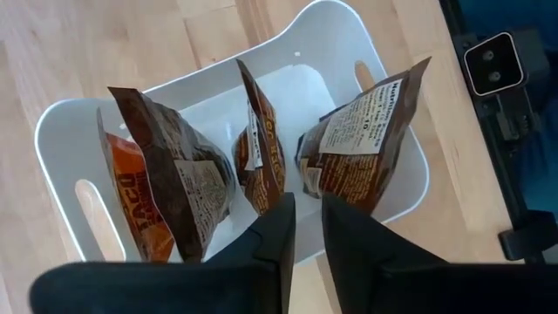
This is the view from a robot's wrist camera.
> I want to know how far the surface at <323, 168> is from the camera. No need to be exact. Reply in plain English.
Around 18 cm.
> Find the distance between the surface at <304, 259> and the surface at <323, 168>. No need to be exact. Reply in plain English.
Approximately 5 cm.
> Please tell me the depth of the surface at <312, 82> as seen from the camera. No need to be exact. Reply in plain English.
24 cm.
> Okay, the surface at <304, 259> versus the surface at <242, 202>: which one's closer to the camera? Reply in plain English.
It's the surface at <304, 259>.
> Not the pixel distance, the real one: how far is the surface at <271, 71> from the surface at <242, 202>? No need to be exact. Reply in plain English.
Straight line: 11 cm.
